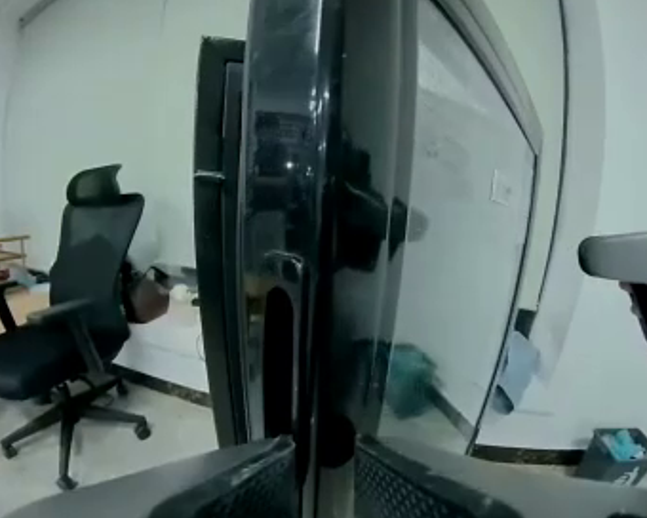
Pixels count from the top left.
closer to camera: pixel (168, 128) or pixel (236, 63)?
A. pixel (236, 63)
B. pixel (168, 128)

A

How far off is pixel (545, 191) from whoever took this picture?
A. 23.9 centimetres
B. 91.5 centimetres
C. 46.8 centimetres
D. 12.2 centimetres

B

Give me the direct distance from pixel (236, 63) to pixel (162, 96).
A. 33.4 centimetres
B. 68.0 centimetres
C. 16.4 centimetres
D. 138.2 centimetres

D

Estimate how far from the lens pixel (233, 132) is.
A. 9.6 centimetres
B. 18.5 centimetres

B

Let me know the depth of pixel (185, 296).
A. 121.5 centimetres
B. 254.0 centimetres

A

Quick one: depth of pixel (176, 79)?
A. 204.3 centimetres
B. 115.7 centimetres
C. 360.6 centimetres

B

Looking at this photo, what's the depth of pixel (162, 96)?
A. 118.7 centimetres
B. 176.9 centimetres

A

